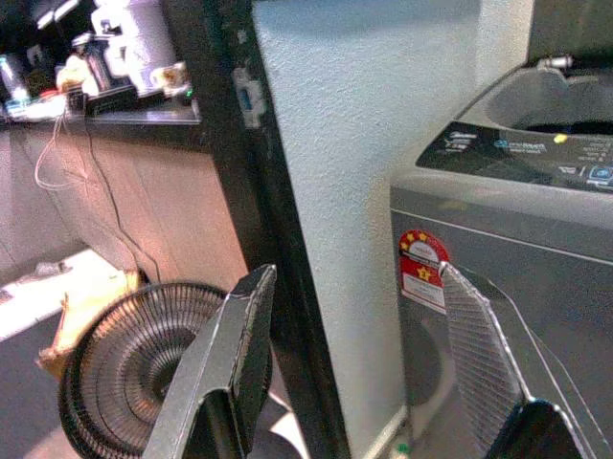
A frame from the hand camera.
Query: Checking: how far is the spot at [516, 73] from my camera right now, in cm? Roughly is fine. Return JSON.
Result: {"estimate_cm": 61}
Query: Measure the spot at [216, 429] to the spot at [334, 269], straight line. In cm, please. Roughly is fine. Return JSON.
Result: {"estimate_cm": 46}
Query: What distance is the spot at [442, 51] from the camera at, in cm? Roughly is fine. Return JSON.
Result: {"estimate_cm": 55}
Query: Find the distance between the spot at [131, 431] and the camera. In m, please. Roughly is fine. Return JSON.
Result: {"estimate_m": 0.63}
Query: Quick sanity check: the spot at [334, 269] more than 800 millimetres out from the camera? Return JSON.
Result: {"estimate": false}
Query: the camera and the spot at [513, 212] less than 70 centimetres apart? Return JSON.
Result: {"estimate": true}
